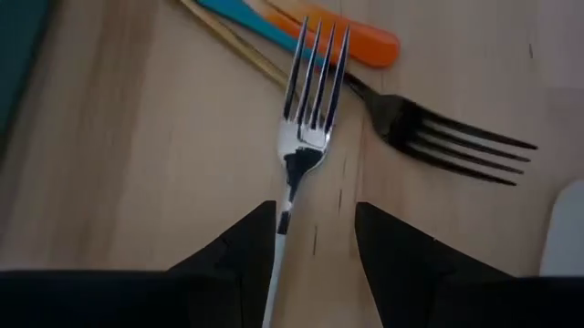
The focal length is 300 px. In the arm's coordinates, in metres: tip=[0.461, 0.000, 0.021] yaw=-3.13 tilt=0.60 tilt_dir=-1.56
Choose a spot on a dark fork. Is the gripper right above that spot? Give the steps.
Dark fork: at (400, 117)
Going straight down, the gripper lands at: (316, 222)
Gap right in the picture ≈ 0.041 m
Gap up in the picture ≈ 0.049 m
Picture right, in the arm's axes = (cos(yaw), sin(yaw)) = (cos(-3.13), sin(-3.13)) = (-1.000, -0.012)
Picture up, in the arm's axes = (-sin(yaw), cos(yaw)) = (0.012, -1.000)
Move = gap right · picture right + gap up · picture up = 0.041 · (-1.000, -0.012) + 0.049 · (0.012, -1.000) = (-0.040, -0.049) m
Target = tip + move = (0.461, 0.000) + (-0.040, -0.049) = (0.421, -0.049) m
Length of the move = √((-0.040)² + (-0.049)²) = 0.063 m
Lined up (within 0.02 m)? 0.063 ≥ 0.02, so no
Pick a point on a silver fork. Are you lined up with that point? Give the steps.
Silver fork: at (305, 130)
Going straight down, the gripper lands at: (316, 222)
Gap right in the picture ≈ -0.005 m
Gap up in the picture ≈ 0.042 m
Picture right, in the arm's axes = (cos(yaw), sin(yaw)) = (cos(-3.13), sin(-3.13)) = (-1.000, -0.012)
Picture up, in the arm's axes = (-sin(yaw), cos(yaw)) = (0.012, -1.000)
Move = gap right · picture right + gap up · picture up = -0.005 · (-1.000, -0.012) + 0.042 · (0.012, -1.000) = (0.006, -0.042) m
Target = tip + move = (0.461, 0.000) + (0.006, -0.042) = (0.467, -0.042) m
Length of the move = √(0.006² + (-0.042)²) = 0.042 m
Lined up (within 0.02 m)? 0.042 ≥ 0.02, so no
